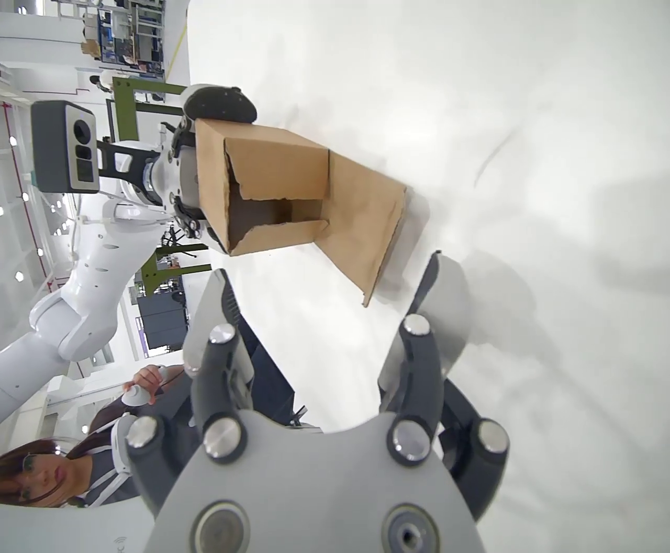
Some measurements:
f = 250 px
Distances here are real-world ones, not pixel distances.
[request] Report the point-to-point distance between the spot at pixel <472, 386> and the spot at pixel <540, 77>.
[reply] The distance from the spot at pixel <472, 386> to the spot at pixel <540, 77> is 13.9 centimetres.
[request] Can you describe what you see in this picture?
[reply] A white robot arm is at an open, empty-looking cardboard box on a white surface, with my gripper's fingers in the foreground and a person wearing glasses at the lower left.
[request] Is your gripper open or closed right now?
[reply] It is open.
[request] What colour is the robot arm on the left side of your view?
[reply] The robot arm is white.
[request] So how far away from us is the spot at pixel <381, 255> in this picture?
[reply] The spot at pixel <381, 255> appears at a camera distance of 14.9 centimetres.
